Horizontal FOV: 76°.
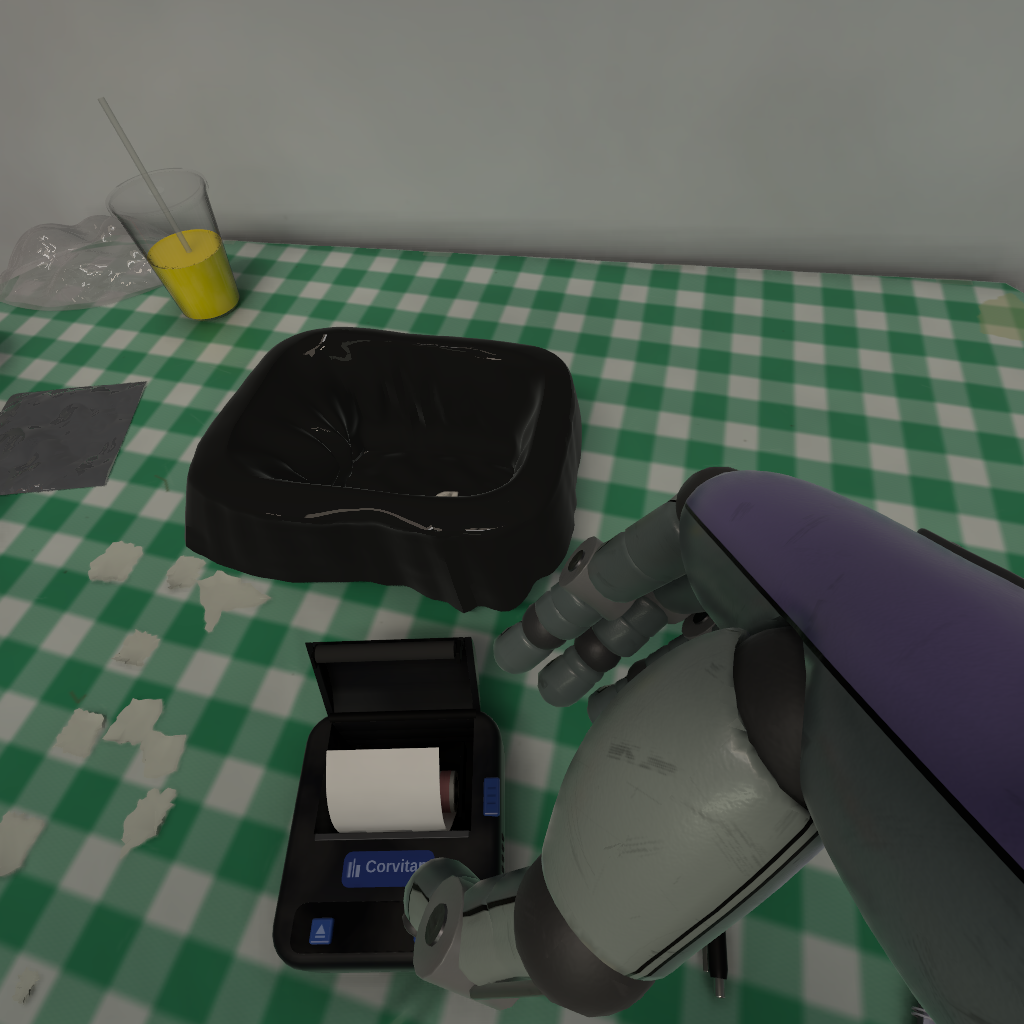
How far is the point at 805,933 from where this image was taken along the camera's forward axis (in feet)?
1.108

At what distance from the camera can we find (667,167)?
2.119ft

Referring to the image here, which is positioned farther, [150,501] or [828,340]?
[828,340]

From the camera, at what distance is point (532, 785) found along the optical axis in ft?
1.281

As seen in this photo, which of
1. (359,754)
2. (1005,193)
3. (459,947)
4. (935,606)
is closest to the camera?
(935,606)

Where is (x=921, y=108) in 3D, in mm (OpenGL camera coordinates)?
(357, 351, -567)

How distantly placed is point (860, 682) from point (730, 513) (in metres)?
0.043

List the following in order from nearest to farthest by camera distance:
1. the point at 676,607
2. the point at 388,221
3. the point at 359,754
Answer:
the point at 676,607 < the point at 359,754 < the point at 388,221

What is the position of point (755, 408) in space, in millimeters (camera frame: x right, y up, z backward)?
(213, 91, -571)

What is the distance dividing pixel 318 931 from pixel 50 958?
6.58 inches

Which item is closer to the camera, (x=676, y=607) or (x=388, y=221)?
(x=676, y=607)

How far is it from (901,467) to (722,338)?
20.3 centimetres

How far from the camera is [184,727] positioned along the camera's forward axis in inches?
16.74

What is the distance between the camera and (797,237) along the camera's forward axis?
2.217ft

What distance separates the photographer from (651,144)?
0.632m

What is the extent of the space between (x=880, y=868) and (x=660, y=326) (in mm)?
639

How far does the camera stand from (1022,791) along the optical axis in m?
0.050

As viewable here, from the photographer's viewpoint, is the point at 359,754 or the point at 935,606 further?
the point at 359,754

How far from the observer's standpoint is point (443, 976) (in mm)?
112

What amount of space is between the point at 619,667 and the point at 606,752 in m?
0.360

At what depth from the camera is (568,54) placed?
58.6cm

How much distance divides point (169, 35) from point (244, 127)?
95 mm

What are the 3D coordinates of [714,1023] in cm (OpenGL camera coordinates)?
(9.9, -25.0, -31.8)
